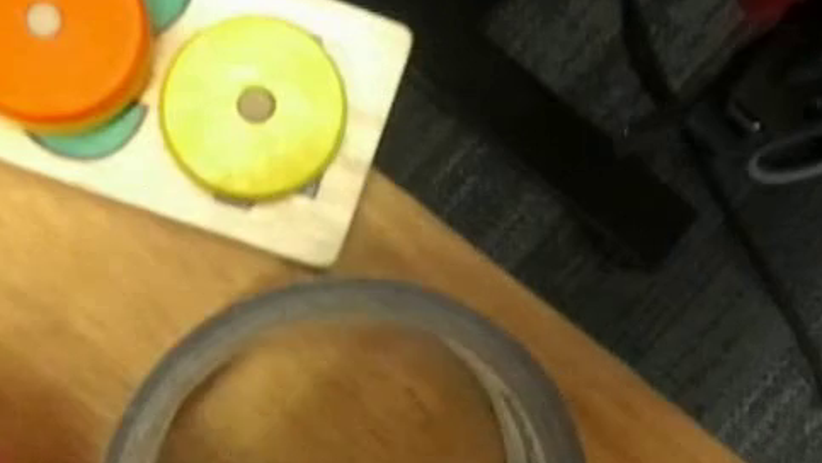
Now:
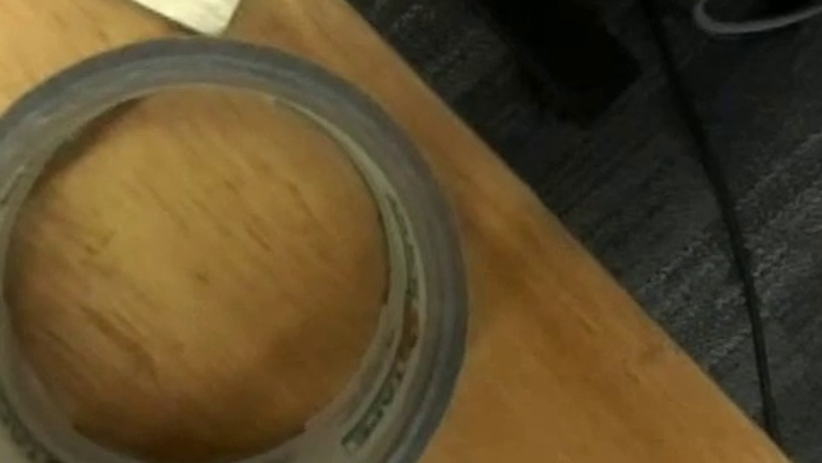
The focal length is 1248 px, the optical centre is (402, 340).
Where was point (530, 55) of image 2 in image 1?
[586, 211]
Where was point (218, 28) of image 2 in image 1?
[329, 260]
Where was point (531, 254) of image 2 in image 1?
[635, 426]
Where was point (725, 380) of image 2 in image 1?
out of view
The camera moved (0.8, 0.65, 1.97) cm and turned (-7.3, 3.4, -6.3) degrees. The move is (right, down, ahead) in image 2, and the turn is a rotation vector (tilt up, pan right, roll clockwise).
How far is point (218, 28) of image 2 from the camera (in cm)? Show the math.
Match in image 1: (329, 260)
Lens distortion: small
Corrected for the turn = (329, 260) rotated by (7.3, -3.4, 6.3) degrees = (271, 86)
Shift in y = 86 - 28 = 58 px
Pixels from centre = 86 - 340 = -254 px
Depth = (focal length · move down - pixels from centre · move ahead) / shift = (1248 · 0.65 - (-254) · 1.97) / 58 = (811.2 - (-500.38)) / 58 = 1311.58 / 58 = 22.6 cm
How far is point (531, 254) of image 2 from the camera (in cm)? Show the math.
Match in image 1: (635, 426)
Lens distortion: small
Corrected for the turn = (635, 426) rotated by (7.3, -3.4, 6.3) degrees = (557, 288)
Shift in y = 288 - 254 = 34 px
Pixels from centre = 288 - 340 = -52 px
Depth = (focal length · move down - pixels from centre · move ahead) / shift = (1248 · 0.65 - (-52) · 1.97) / 34 = (811.2 - (-102.44)) / 34 = 913.64 / 34 = 26.9 cm
